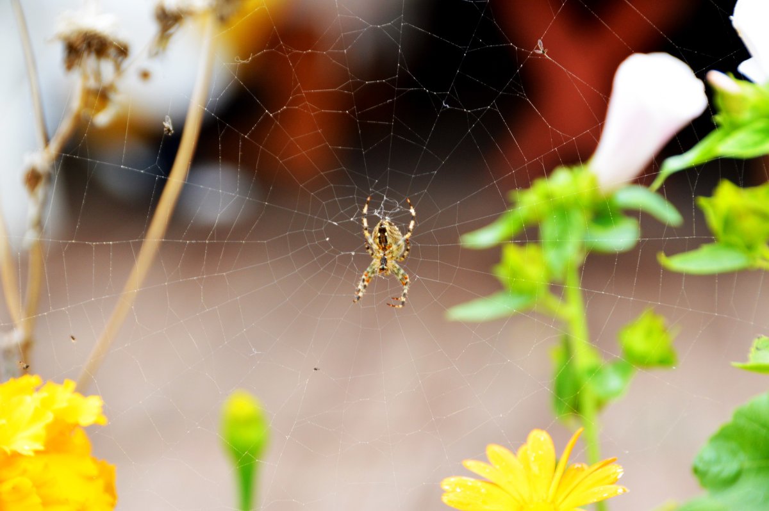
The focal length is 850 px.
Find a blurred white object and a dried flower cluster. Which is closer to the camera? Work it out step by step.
Blurred white object: at (644, 114), depth ~ 23.2 cm
Dried flower cluster: at (95, 57), depth ~ 28.8 cm
Depths: 23.2 < 28.8
Closer: blurred white object
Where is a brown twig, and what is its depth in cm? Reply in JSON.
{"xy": [163, 207], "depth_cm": 28.4}
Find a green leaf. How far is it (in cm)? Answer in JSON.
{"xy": [707, 260], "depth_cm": 23.5}
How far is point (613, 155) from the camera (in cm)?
24.4
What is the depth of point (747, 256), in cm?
23.2
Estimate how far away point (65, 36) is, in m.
0.290
